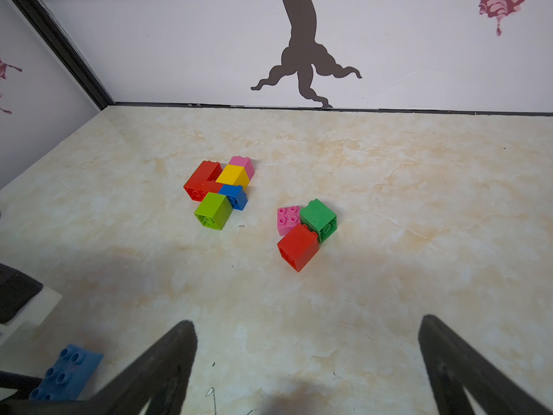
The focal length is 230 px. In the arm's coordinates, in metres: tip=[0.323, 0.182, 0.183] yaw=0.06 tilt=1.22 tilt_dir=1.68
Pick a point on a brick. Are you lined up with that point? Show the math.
Brick: at (68, 374)
Spot straight below the gripper: (332, 388)
Offset right in the image ~ -0.263 m
Offset up in the image ~ 0.008 m
Image right, in the arm's axes = (cos(yaw), sin(yaw)) = (cos(0.06), sin(0.06)) = (0.998, 0.060)
Image up, in the arm's axes = (-sin(yaw), cos(yaw)) = (-0.060, 0.998)
Move = offset right * image right + offset up * image up = -0.263 * (0.998, 0.060) + 0.008 * (-0.060, 0.998) = (-0.263, -0.008) m
Target = tip + move = (0.323, 0.182) + (-0.263, -0.008) = (0.060, 0.174) m
Distance to move = sqrt((-0.263)**2 + (-0.008)**2) = 0.263 m
Lined up (within 0.02 m)? 0.263 >= 0.02, so no
